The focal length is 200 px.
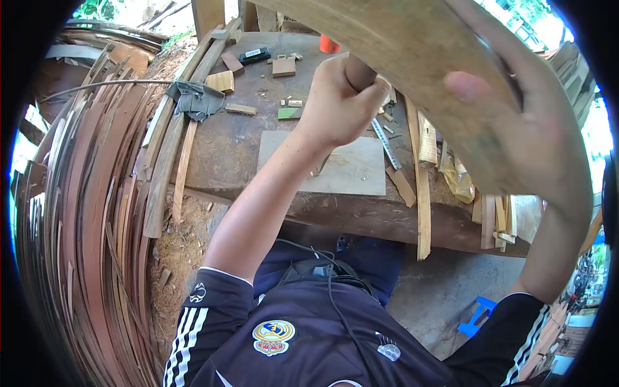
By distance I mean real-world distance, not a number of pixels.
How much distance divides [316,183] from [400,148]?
27.2 centimetres

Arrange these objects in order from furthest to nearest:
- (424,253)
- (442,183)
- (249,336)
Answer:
1. (442,183)
2. (424,253)
3. (249,336)

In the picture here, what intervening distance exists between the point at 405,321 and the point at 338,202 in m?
1.16

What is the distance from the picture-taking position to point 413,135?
19.91 inches

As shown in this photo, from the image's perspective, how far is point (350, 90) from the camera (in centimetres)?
16.4

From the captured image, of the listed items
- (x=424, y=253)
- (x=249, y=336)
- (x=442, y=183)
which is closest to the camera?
(x=249, y=336)

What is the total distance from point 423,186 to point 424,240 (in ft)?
0.48

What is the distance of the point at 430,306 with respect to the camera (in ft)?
3.61

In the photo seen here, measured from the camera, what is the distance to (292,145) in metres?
0.21

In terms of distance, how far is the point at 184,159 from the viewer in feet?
1.44

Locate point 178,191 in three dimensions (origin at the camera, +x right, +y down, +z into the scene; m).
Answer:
(-0.344, -0.021, 0.419)

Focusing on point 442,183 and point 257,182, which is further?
point 442,183

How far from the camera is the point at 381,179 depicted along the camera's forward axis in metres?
0.46

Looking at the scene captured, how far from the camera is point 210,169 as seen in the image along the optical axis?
18.05 inches

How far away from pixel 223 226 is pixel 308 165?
0.466 feet

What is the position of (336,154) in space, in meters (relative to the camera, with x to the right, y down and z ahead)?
(0.055, -0.108, 0.466)

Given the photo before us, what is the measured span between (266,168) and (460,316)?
1786 millimetres

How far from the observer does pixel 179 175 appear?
426 millimetres

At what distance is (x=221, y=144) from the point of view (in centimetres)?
47.4

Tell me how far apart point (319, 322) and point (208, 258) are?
0.20 meters

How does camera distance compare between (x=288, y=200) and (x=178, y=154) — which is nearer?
(x=288, y=200)

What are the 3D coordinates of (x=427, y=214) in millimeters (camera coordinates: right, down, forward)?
(299, 40, 458)
